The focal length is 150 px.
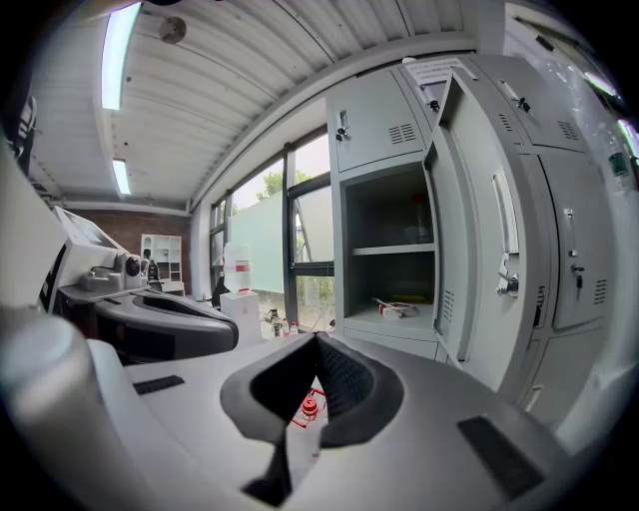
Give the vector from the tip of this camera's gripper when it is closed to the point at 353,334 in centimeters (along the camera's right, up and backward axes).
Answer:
(10.7, -17.2, -29.6)

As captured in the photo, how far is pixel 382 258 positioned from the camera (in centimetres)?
73.8

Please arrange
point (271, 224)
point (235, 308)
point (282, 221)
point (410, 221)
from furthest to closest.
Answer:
point (271, 224) > point (282, 221) > point (235, 308) > point (410, 221)

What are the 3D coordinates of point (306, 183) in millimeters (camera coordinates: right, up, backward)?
(-135, 742, -1413)

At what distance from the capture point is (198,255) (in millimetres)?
2824

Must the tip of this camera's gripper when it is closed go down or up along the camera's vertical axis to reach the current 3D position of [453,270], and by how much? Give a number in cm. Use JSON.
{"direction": "up", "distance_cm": 2.7}

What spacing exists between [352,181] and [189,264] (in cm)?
448.9

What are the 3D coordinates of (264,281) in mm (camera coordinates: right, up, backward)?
(-734, -328, -1914)

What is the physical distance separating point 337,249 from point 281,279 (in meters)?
1.402

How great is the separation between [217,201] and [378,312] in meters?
3.872

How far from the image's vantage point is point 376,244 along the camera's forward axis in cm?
70.3

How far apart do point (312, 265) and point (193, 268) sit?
3529mm

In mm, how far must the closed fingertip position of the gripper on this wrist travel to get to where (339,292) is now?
337

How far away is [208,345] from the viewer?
0.264 feet

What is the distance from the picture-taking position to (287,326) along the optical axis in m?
1.363

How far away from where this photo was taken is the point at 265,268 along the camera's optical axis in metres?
1.886

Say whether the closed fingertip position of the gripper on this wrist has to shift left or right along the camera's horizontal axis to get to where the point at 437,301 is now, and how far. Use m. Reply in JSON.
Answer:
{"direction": "right", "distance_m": 0.274}

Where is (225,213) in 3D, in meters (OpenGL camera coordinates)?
(-1.804, 0.846, -2.549)

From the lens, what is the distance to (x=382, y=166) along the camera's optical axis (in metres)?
0.357

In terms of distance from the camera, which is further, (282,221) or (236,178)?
(236,178)

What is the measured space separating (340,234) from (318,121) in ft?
5.409

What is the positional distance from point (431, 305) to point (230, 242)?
2.915 meters

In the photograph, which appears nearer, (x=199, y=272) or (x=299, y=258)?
(x=299, y=258)

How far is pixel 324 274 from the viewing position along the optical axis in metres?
1.300

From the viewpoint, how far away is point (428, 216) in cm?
51.0

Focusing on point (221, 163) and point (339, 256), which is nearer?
point (339, 256)

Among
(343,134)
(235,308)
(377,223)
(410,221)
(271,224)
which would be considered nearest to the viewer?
(343,134)
